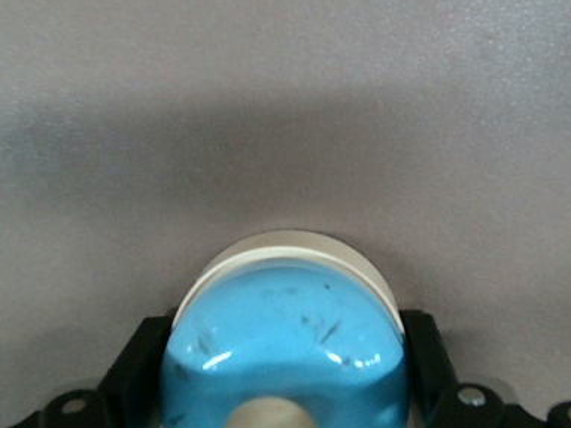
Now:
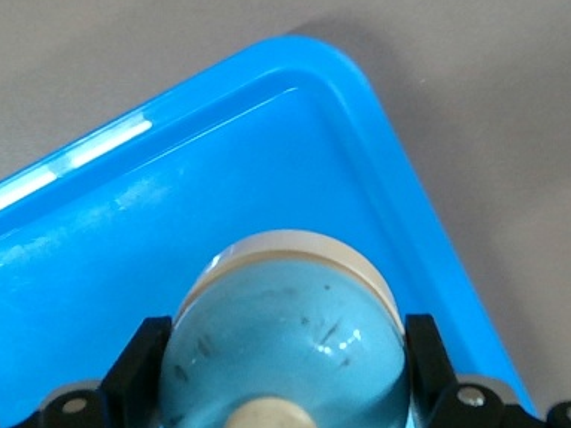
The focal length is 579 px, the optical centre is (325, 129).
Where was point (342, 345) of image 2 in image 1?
moved
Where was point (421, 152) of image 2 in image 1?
out of view
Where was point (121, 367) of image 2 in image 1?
on the gripper
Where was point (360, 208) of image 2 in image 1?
out of view
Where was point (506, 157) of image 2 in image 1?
out of view
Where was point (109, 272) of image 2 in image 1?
out of view
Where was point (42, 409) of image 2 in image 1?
on the gripper
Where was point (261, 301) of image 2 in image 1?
moved
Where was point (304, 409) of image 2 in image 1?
moved
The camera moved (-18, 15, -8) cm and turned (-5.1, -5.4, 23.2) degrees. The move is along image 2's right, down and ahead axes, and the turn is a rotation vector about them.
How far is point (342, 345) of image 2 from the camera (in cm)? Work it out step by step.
In image 1: it moved, so can't triangulate
Depth by eye ≈ 12.2 cm
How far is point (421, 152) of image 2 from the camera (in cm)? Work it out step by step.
In image 1: out of view, so can't triangulate
Depth by eye ≈ 27.2 cm
